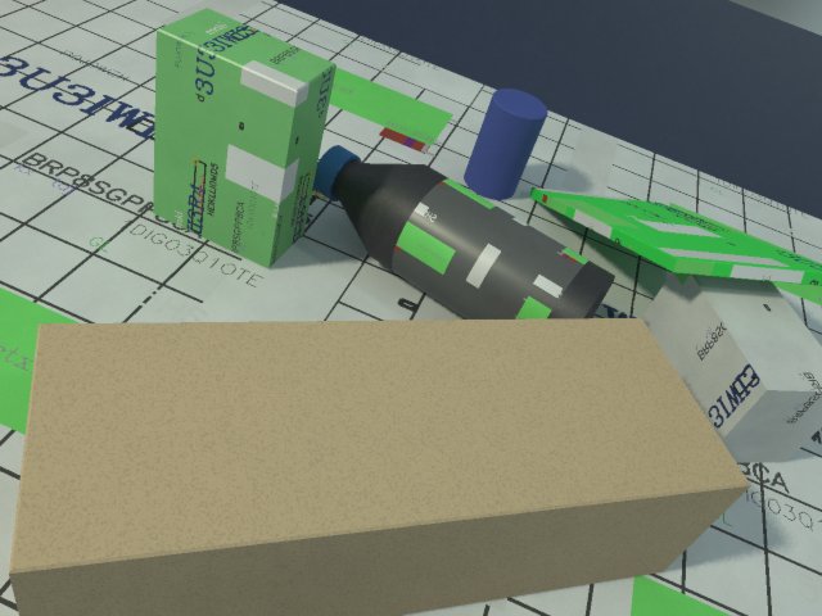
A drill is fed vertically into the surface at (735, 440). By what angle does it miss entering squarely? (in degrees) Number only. 90
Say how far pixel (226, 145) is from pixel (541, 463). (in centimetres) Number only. 22
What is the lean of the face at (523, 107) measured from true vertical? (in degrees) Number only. 90
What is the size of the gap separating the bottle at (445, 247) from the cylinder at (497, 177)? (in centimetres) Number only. 7
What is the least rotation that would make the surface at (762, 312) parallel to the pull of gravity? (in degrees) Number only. 90
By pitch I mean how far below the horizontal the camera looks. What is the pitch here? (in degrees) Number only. 41
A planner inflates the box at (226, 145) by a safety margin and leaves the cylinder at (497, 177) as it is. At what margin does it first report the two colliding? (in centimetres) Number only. 14
